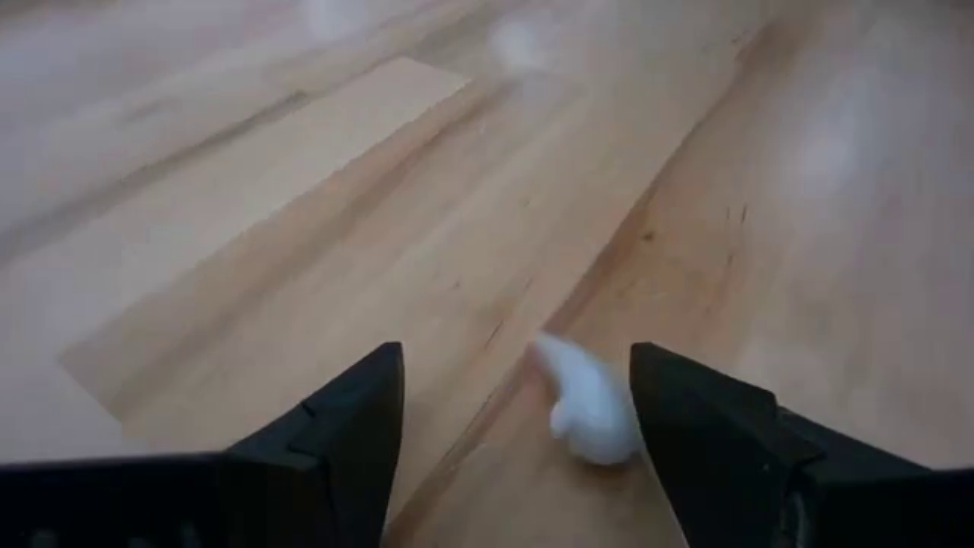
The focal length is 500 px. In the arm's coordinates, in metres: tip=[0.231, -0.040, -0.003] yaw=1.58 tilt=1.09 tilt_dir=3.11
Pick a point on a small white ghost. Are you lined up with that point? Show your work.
Small white ghost: at (594, 417)
Going straight down, the gripper lands at: (526, 399)
Error right in the picture: about 0.013 m
Error up in the picture: about -0.009 m
Picture right, in the arm's axes = (cos(yaw), sin(yaw)) = (cos(1.58), sin(1.58)) = (-0.009, 1.000)
Picture up, in the arm's axes = (-sin(yaw), cos(yaw)) = (-1.000, -0.009)
Move = error right * picture right + error up * picture up = 0.013 * (-0.009, 1.000) + (-0.009) * (-1.000, -0.009) = (0.009, 0.013) m
Target = tip + move = (0.231, -0.040) + (0.009, 0.013) = (0.240, -0.027) m
Distance to move = sqrt(0.009^2 + 0.013^2) = 0.016 m
Lined up (within 0.02 m)? 0.016 < 0.02, so yes
